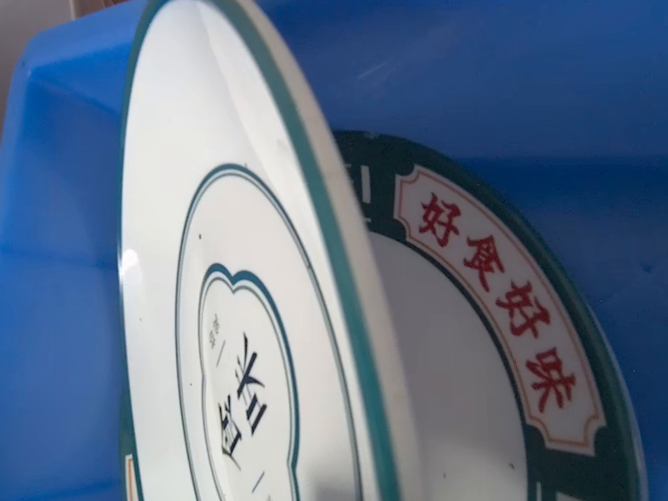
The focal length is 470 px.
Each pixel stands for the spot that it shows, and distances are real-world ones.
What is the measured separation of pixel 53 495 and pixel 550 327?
20.8 cm

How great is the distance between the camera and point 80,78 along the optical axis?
180mm

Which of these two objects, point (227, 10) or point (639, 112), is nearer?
point (227, 10)

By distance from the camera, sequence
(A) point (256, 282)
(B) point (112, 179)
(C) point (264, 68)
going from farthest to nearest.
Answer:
(B) point (112, 179) > (A) point (256, 282) > (C) point (264, 68)

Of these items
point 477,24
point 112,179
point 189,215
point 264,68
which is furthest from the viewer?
point 112,179

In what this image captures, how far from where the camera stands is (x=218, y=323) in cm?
14.2

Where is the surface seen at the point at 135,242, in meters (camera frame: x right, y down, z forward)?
(-0.072, -0.002, 0.173)

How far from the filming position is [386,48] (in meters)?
0.116

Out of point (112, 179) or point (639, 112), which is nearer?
point (639, 112)

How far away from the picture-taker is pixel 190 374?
160 millimetres

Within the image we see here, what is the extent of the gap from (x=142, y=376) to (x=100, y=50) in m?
0.110

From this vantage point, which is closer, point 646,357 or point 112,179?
point 646,357

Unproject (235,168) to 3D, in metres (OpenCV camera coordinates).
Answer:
(-0.024, -0.018, 0.118)

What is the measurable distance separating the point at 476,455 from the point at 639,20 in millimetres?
102

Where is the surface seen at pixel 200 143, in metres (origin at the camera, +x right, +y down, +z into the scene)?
(-0.035, -0.026, 0.127)

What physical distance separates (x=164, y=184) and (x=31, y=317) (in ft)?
0.286

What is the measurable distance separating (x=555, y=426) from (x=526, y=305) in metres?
0.029

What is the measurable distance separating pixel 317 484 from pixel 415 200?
80mm

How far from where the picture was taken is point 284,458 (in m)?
0.116

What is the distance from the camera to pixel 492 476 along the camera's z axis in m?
0.124

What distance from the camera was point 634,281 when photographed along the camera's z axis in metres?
0.136

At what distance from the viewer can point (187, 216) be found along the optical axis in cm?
14.6

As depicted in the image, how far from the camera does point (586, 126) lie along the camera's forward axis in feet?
0.420
